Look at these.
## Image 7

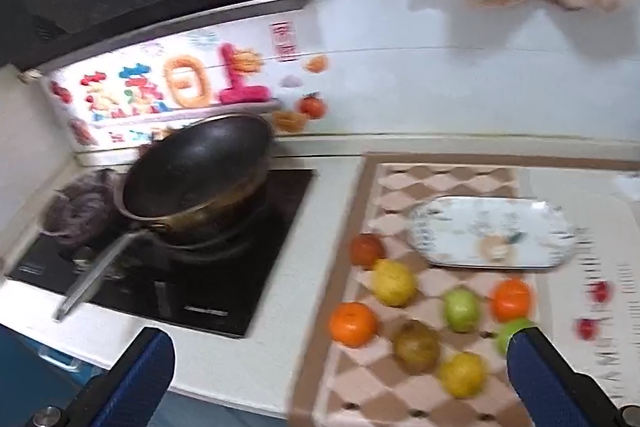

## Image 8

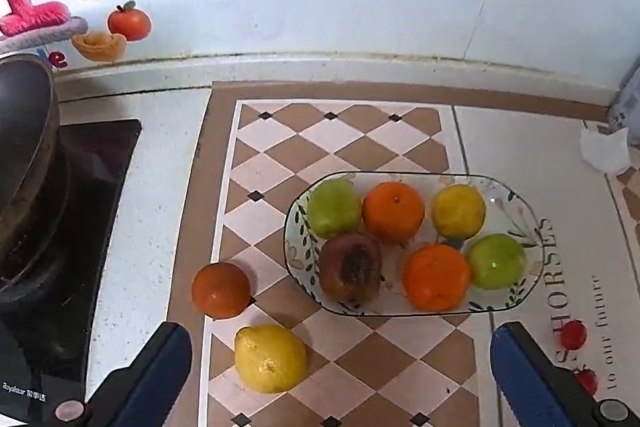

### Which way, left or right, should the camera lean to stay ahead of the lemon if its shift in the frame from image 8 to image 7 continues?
right

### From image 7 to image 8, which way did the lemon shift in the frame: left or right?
left

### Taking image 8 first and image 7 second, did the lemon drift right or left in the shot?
right

